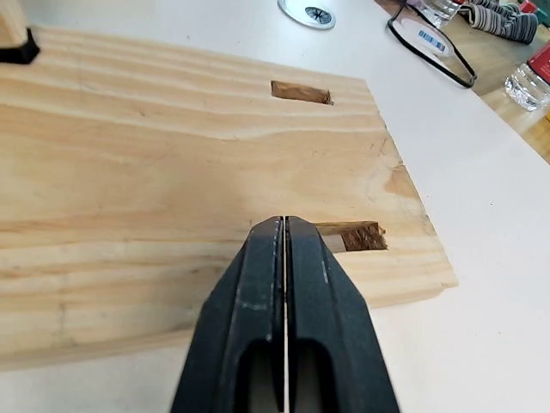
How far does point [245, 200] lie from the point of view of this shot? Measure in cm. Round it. approx. 11 cm
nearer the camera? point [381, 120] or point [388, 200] point [388, 200]
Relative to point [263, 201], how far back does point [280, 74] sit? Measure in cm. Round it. approx. 5 cm
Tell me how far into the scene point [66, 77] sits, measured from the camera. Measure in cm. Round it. approx. 12 cm
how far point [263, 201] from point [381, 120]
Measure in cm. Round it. approx. 11 cm
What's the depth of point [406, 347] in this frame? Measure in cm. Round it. approx. 12 cm
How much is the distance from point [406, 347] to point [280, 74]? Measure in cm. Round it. approx. 17 cm
